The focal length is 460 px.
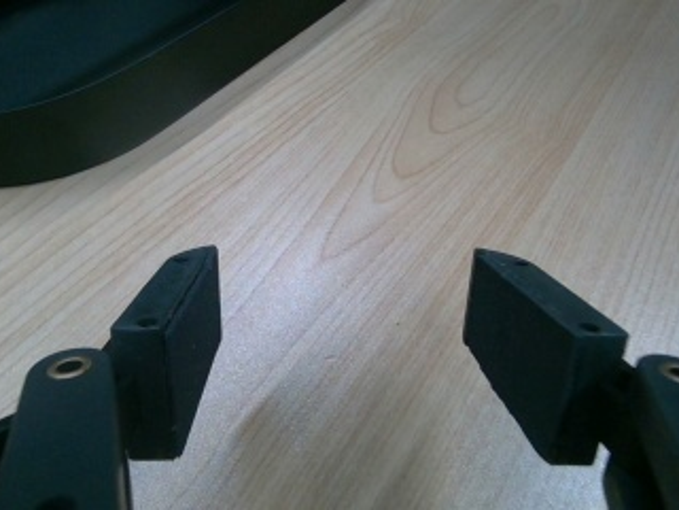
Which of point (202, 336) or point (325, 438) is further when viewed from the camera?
point (325, 438)

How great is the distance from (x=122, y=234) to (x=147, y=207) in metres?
0.014

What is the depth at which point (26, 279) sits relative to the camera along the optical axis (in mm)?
139

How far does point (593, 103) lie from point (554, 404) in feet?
0.548

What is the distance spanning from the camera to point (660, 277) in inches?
5.77

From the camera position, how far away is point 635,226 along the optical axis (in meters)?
0.158

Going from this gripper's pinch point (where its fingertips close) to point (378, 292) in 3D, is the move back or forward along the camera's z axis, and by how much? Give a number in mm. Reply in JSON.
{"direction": "forward", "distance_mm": 27}

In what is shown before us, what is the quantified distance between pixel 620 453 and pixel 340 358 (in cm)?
7.2

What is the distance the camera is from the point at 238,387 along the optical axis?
0.121m

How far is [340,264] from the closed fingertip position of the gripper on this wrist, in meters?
0.033

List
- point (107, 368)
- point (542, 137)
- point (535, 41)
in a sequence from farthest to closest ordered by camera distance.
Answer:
point (535, 41)
point (542, 137)
point (107, 368)

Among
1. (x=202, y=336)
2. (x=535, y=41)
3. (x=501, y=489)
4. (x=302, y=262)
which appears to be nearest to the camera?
(x=202, y=336)

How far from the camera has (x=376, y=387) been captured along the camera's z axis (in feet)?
0.404

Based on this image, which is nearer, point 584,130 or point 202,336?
point 202,336

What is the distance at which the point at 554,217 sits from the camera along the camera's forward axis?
0.160 m

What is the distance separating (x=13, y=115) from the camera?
0.142 metres

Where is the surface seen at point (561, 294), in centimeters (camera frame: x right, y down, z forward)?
(3.6, 0.6, 7.9)

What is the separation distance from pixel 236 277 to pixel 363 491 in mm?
70

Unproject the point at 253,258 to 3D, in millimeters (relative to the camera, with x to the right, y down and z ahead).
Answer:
(-28, 1, 147)

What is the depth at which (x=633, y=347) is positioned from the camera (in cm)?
13.2

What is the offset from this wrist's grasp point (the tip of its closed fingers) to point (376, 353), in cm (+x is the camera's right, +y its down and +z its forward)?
(1.0, 2.0, 1.5)

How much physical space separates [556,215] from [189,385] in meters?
0.133

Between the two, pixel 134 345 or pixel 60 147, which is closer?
pixel 134 345

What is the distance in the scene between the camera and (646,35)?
0.229 m

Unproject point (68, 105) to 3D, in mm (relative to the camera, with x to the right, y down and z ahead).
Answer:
(-93, -52, 150)

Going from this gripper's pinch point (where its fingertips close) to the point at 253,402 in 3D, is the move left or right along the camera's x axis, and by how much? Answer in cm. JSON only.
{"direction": "left", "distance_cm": 2.2}

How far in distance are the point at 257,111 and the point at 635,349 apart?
155mm
